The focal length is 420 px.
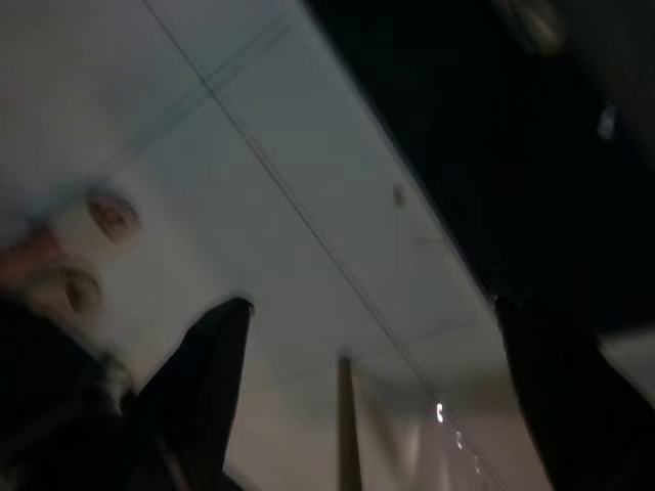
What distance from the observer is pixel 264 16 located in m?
0.625

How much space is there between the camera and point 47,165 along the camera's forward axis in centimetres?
85.5

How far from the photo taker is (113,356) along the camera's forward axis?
1.089 metres

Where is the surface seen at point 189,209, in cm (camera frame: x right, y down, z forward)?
(-28.6, -7.1, 84.1)

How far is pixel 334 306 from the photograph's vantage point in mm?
899

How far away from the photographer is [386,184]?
2.421 ft

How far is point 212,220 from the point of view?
2.772ft

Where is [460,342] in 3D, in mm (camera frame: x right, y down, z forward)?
(275, 210, 890)

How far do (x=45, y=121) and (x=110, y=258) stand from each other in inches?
12.01

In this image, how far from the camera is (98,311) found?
101.0 cm

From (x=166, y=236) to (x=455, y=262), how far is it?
594 millimetres

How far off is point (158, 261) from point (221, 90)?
412 mm

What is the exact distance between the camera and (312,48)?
0.629m

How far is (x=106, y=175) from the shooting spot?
2.763 ft

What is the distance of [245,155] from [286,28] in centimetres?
23.2

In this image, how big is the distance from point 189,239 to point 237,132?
26.6cm

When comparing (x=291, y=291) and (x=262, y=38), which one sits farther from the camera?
(x=291, y=291)

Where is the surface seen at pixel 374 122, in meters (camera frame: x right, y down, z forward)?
(0.069, -0.199, 0.679)

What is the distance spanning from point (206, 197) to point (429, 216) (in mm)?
432

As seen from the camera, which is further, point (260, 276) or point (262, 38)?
point (260, 276)
